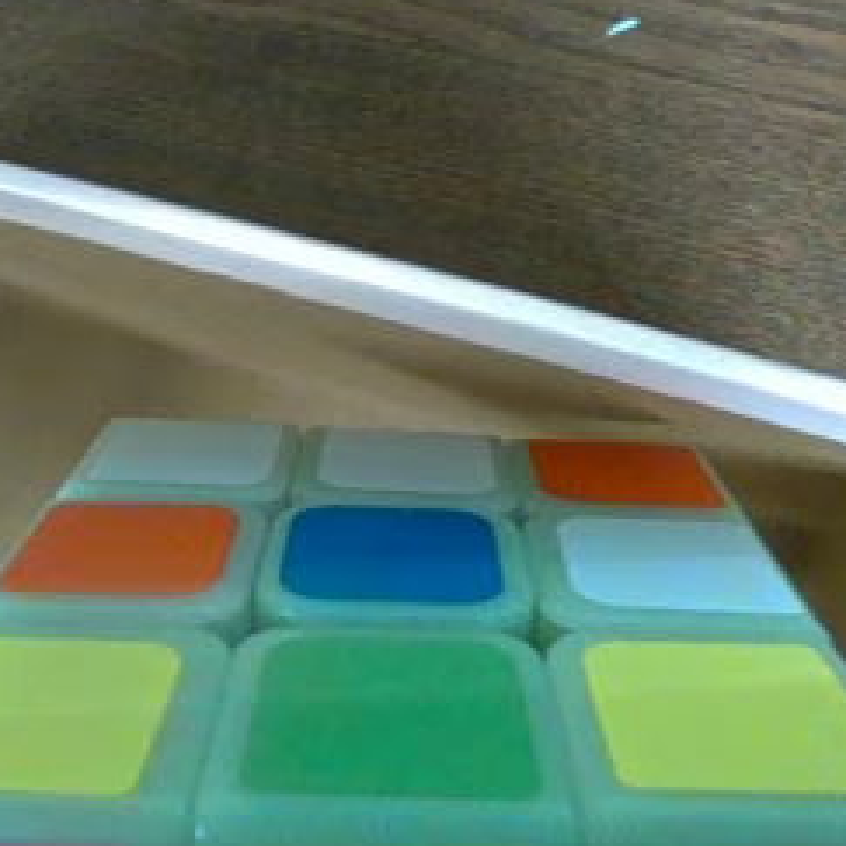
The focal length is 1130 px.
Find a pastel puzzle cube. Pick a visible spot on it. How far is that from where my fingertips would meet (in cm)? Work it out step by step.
Where the fingertips would meet: at (349, 738), depth ≈ 9.5 cm
Pastel puzzle cube: at (388, 816), depth ≈ 5.7 cm
Forward = object depth - fingertip depth = 5.7 - 9.5 = -3.8 cm
Right of the fingertips ≈ 0.2 cm
Down from the fingertips ≈ -1.0 cm
Total distance = sqrt(forward^2 + right^2 + down^2) = sqrt((-3.8)^2 + 0.2^2 + (-1.0)^2) = 3.9 cm
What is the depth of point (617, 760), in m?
0.060
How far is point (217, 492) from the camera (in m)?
0.091
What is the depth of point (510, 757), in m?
0.060
